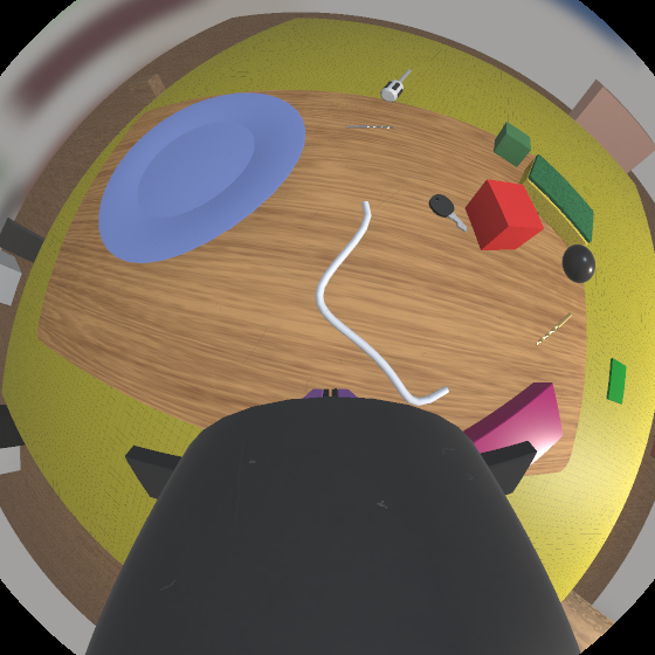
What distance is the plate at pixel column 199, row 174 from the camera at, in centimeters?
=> 21.5 cm, roughly.
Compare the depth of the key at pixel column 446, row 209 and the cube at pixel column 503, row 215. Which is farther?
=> The key lies farther out.
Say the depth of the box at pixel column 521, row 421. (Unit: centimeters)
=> Maybe 15.0 cm.
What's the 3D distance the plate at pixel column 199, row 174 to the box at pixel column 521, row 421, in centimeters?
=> Roughly 37.5 cm.
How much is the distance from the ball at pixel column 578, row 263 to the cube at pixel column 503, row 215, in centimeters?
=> Roughly 11.9 cm.
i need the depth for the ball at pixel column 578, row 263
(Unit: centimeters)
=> 16.7 cm or so.
